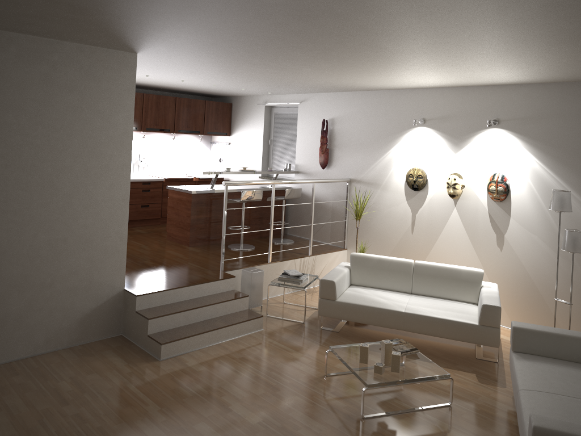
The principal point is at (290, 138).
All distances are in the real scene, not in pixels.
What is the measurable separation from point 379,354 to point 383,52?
100 inches

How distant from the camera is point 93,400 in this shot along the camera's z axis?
146 inches

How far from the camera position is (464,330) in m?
4.71

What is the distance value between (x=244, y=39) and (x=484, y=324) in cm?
342

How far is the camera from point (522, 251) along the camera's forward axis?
5.61 m

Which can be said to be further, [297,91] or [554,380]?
[297,91]

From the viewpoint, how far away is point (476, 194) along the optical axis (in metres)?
6.02

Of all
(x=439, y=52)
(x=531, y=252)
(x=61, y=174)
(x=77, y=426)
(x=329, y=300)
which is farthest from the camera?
(x=531, y=252)

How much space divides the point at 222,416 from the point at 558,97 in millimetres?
4578

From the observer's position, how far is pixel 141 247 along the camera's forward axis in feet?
22.2

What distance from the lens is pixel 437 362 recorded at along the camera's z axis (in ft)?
15.4

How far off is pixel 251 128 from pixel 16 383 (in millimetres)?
5802

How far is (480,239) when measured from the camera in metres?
5.96

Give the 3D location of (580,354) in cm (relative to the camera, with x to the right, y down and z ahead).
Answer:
(228, 170, 391)

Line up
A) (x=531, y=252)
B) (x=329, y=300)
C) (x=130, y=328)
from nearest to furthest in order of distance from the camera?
(x=130, y=328), (x=329, y=300), (x=531, y=252)

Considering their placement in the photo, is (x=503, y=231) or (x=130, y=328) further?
(x=503, y=231)

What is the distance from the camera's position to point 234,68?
18.7 ft

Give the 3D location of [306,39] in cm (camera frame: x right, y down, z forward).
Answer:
(13, -77, 384)

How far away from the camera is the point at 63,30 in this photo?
13.1 feet

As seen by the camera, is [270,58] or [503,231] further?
[503,231]

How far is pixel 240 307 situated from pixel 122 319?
120 centimetres

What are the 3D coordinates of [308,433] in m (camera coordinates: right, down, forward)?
(0.13, 2.04, 3.43)

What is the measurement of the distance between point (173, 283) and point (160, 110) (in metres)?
3.93
